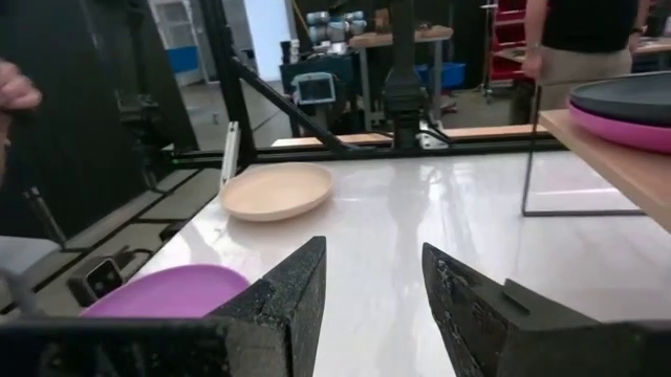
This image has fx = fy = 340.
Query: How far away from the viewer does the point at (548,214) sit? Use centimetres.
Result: about 44.6 cm
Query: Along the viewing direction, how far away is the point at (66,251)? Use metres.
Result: about 1.865 m
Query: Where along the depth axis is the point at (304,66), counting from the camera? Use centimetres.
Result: about 244.7 cm
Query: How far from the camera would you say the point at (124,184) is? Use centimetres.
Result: about 237.4 cm
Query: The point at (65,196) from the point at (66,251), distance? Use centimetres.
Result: about 33.2 cm
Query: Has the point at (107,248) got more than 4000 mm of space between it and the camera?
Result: nope
